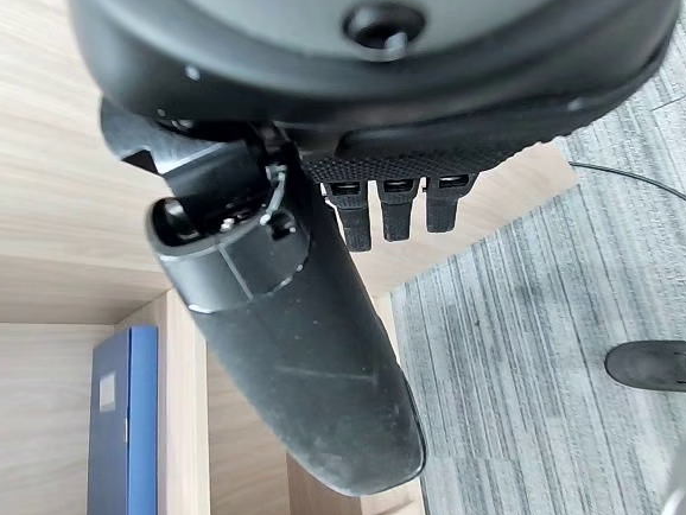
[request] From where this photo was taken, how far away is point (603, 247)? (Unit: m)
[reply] About 0.582 metres.
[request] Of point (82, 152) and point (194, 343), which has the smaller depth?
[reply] Point (82, 152).
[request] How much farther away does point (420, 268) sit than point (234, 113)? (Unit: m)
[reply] About 0.693 metres.
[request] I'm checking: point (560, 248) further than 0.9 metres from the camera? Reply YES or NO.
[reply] NO.
